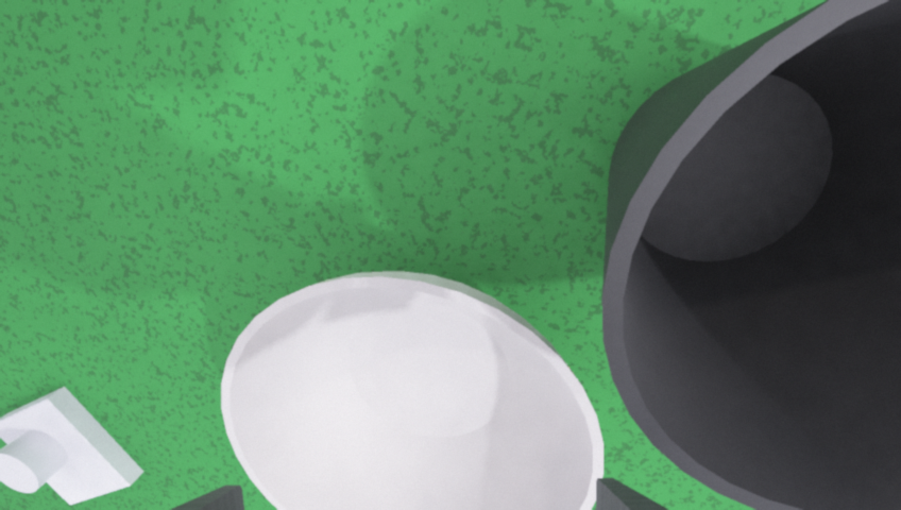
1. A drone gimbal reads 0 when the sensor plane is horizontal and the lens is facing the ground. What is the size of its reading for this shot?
approximately 25°
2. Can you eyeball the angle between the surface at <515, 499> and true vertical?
approximately 28°
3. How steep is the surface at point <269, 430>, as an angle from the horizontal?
approximately 65°
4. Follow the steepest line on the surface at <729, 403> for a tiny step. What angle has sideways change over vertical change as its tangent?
approximately 10°
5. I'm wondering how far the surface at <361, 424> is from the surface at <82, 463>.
approximately 163mm
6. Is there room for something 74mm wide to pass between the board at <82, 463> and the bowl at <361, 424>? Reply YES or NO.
YES
